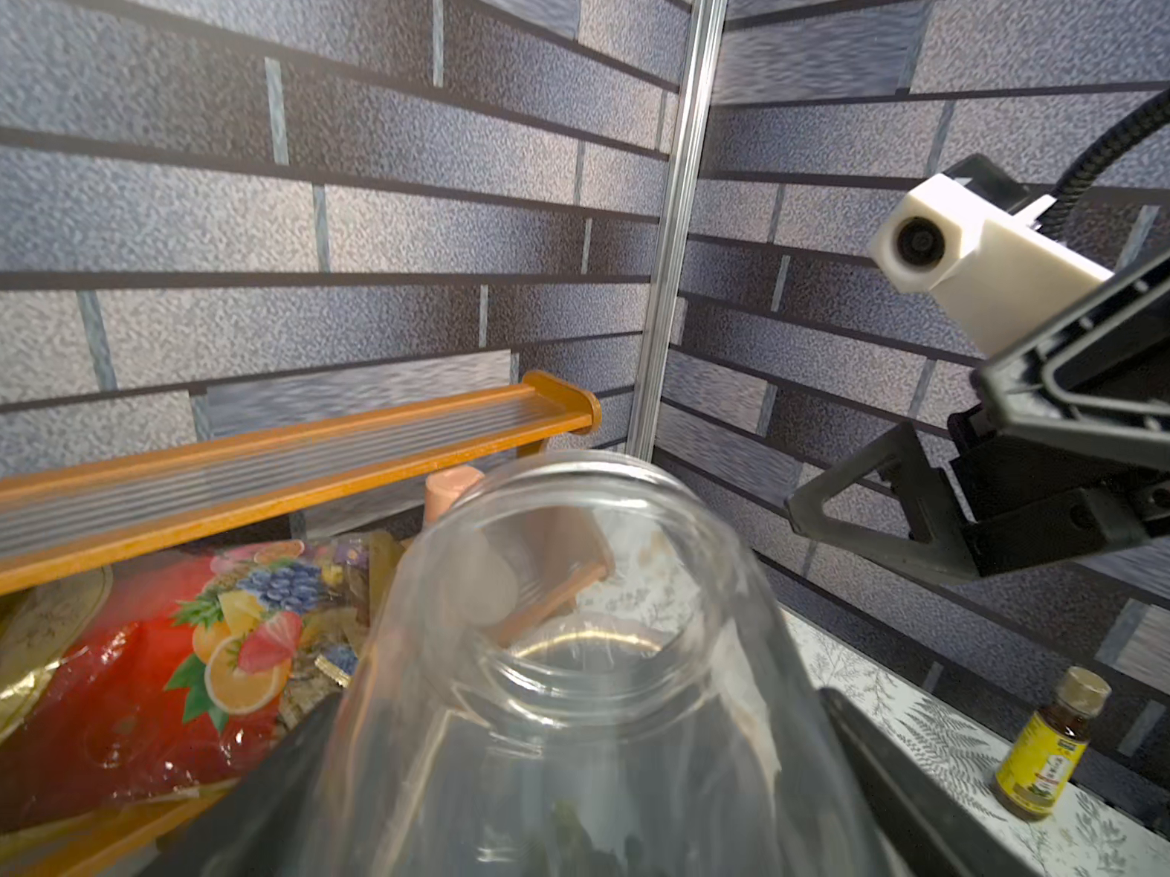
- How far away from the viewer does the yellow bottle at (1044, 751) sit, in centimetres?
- 46.6 centimetres
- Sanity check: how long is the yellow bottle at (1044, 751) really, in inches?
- 6.1 inches
